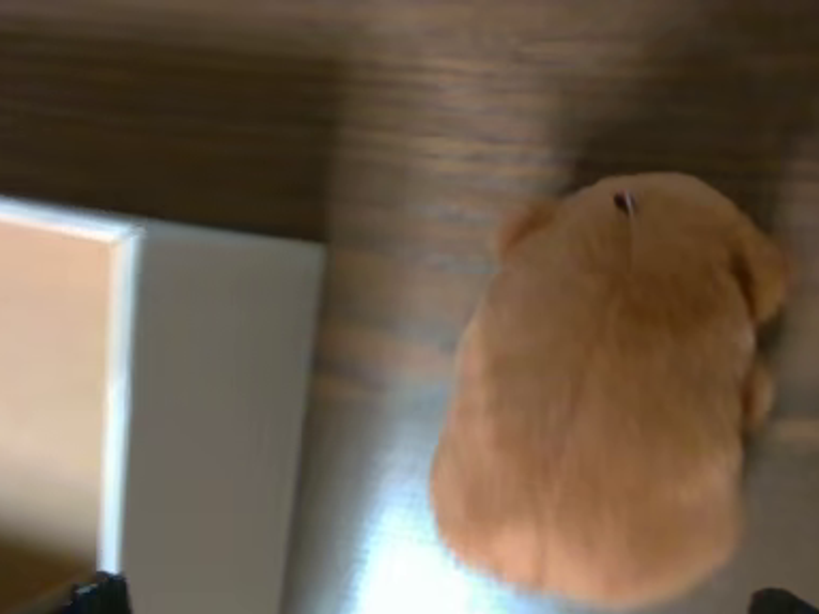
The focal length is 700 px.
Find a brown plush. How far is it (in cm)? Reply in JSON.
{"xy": [612, 396], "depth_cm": 14.2}
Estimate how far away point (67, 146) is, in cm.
25.2
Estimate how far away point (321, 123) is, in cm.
23.1
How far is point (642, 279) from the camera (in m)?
0.14
